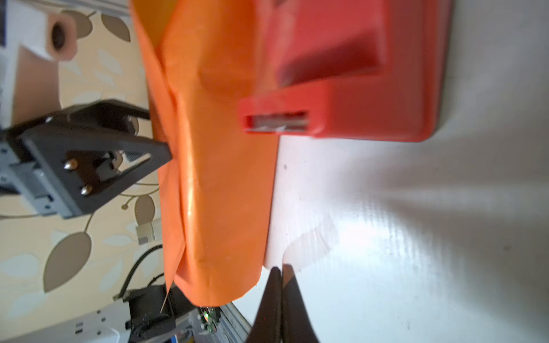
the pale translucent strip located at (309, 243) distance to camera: 15 centimetres
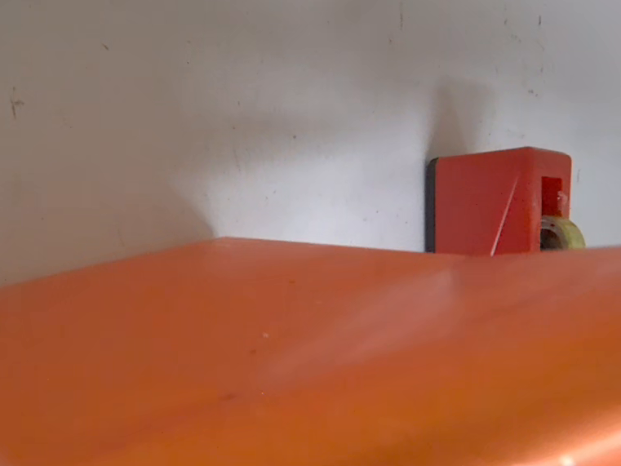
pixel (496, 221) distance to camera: 33 centimetres
